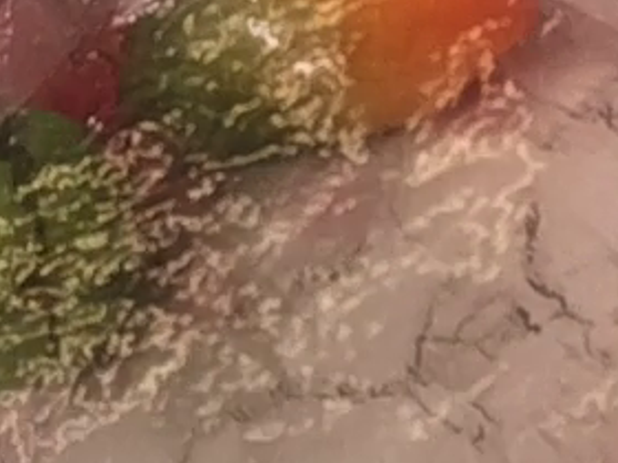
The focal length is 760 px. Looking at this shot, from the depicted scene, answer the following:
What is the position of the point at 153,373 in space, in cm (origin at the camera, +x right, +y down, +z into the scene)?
(-3.6, 3.3, 17.3)

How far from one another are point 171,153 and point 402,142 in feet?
0.174

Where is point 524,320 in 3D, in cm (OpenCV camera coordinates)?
(4.0, 1.6, 13.6)

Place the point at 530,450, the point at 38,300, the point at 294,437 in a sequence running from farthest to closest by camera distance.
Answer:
1. the point at 38,300
2. the point at 294,437
3. the point at 530,450

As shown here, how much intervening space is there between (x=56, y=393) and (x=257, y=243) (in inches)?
2.59

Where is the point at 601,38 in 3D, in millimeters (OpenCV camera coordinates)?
(65, -45, 161)

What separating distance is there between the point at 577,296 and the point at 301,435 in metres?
0.061

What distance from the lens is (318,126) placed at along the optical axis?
16.4 cm

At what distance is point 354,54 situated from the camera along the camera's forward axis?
0.157 meters

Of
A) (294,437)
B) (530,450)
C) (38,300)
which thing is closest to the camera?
(530,450)

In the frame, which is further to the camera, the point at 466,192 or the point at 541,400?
the point at 466,192

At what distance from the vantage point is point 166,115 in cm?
17.3

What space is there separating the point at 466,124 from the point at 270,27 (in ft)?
0.152

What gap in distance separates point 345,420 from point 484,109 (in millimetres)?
72

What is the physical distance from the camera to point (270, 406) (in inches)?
6.14

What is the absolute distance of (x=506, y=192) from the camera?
0.152 metres

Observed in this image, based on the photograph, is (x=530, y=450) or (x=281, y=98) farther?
(x=281, y=98)

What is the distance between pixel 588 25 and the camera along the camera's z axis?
0.540 ft

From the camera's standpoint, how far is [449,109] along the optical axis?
161 millimetres

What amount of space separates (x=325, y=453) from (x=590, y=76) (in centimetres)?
9.9

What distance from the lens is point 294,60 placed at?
0.159 m

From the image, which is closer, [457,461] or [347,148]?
[457,461]

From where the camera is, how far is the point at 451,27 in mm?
155
